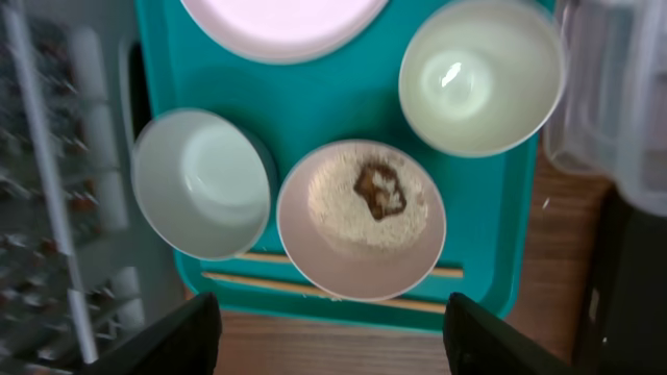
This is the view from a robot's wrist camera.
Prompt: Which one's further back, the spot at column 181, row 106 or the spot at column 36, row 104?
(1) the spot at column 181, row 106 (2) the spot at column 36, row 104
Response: 1

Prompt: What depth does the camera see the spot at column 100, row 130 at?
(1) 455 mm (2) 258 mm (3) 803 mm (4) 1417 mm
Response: 2

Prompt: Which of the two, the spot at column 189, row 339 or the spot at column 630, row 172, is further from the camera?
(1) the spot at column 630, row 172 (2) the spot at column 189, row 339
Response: 1

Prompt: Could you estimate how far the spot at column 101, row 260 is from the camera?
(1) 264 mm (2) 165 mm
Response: 1

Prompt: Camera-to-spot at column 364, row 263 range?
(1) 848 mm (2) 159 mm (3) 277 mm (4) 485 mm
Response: 3

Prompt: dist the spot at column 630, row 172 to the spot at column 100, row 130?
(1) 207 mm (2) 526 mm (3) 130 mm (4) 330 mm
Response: 4

